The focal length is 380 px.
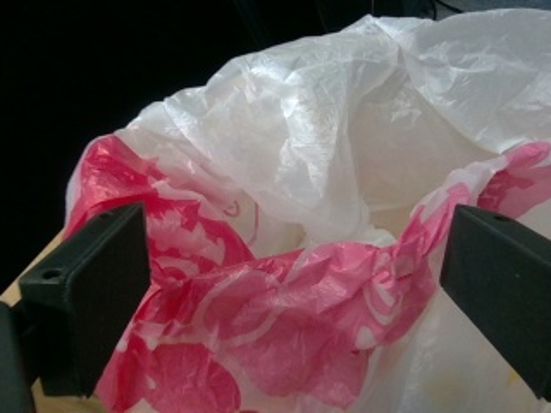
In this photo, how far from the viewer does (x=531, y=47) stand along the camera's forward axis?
209 mm

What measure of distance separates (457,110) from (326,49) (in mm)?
84

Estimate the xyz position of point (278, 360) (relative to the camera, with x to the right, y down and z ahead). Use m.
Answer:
(0.001, 0.048, 0.117)

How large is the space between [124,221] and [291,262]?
1.86 inches

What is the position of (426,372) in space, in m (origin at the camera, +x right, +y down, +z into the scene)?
(0.059, 0.065, 0.149)

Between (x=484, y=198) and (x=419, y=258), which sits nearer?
(x=419, y=258)

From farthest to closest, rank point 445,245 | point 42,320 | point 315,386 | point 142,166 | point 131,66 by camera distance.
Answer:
point 131,66 > point 142,166 > point 315,386 > point 445,245 > point 42,320

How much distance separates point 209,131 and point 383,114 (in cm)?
10.5

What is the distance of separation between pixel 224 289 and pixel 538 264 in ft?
0.243

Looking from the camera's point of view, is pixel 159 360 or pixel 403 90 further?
pixel 403 90

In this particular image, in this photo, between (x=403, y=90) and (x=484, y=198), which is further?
(x=403, y=90)

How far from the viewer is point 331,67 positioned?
0.676ft

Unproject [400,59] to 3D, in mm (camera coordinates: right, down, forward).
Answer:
(72, -85, 219)

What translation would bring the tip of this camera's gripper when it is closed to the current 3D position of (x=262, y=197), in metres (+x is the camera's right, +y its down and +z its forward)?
(-0.010, -0.011, 0.075)

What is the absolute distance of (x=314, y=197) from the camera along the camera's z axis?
0.199 m

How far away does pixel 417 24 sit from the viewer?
8.61 inches

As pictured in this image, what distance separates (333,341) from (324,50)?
0.531 feet

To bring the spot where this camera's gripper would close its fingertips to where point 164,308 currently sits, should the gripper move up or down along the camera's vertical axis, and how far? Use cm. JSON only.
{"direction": "down", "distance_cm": 2.1}

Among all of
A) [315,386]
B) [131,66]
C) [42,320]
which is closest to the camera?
[42,320]

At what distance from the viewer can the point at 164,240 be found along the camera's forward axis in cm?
13.3

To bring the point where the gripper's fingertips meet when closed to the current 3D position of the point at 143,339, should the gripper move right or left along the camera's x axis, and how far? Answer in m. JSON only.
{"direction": "left", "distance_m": 0.039}

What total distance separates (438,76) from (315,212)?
0.352 feet

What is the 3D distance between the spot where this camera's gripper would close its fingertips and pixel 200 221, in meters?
0.049

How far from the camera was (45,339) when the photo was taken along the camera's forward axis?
0.210 ft

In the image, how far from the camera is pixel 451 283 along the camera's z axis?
0.307 feet

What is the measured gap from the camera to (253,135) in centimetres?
19.8

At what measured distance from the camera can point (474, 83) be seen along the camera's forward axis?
0.704 feet
